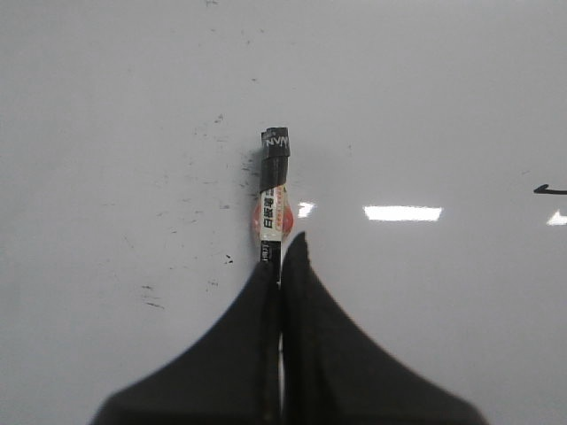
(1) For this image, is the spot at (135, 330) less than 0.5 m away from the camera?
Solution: Yep
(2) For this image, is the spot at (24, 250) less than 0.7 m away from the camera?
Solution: Yep
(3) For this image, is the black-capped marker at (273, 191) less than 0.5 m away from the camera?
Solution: Yep
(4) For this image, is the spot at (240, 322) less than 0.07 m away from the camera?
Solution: Nope
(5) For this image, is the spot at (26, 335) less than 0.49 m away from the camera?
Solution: Yep
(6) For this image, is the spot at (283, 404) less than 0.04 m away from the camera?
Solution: Nope
